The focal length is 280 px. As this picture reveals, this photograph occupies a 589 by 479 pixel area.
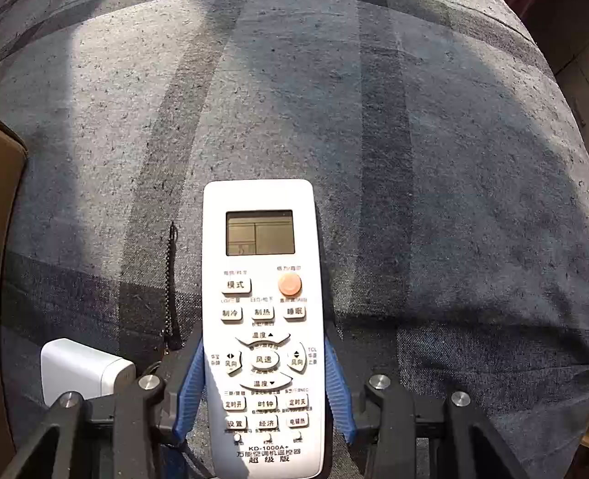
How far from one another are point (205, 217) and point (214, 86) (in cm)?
8.7

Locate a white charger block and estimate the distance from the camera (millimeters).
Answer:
(82, 370), 92 millimeters

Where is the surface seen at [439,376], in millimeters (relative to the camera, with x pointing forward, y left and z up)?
(115, -74, -66)

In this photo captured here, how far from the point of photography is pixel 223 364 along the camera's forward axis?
0.096 metres

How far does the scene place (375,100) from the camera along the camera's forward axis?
14.6cm

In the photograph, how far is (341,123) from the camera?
14.1 centimetres

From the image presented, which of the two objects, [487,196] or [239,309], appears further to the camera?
[487,196]

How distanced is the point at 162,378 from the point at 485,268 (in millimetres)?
157

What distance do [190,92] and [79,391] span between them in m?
0.172

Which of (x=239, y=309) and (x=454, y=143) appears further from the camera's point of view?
(x=454, y=143)

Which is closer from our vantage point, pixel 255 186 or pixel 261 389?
pixel 261 389

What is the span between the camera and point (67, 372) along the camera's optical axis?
9.1cm

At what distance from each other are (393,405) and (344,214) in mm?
85

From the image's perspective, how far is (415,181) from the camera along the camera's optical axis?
0.136m

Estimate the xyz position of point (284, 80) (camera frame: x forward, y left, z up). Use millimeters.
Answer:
(146, 3, 92)

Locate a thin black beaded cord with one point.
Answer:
(171, 286)

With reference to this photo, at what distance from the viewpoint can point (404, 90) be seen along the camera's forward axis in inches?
5.87

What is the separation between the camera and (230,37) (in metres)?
0.154

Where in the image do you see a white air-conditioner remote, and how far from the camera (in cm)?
(264, 303), 10.4 cm

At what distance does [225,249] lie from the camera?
4.28 inches
